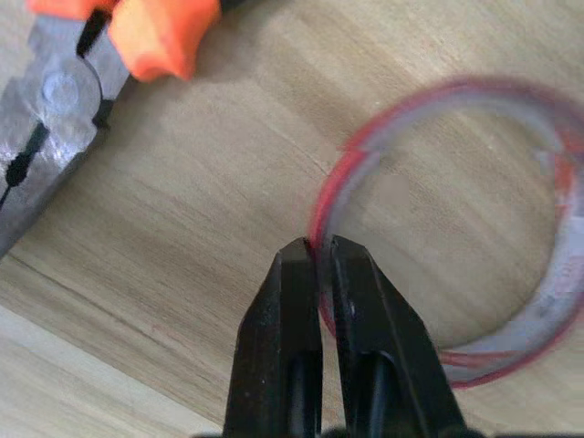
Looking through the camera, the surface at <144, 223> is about 102 millimetres away.
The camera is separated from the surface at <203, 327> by 113 millimetres.
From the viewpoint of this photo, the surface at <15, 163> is 84 millimetres away.
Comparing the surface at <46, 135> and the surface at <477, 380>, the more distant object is the surface at <477, 380>.
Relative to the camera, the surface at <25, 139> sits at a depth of 82 millimetres.
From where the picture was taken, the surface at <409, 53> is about 93 millimetres away.
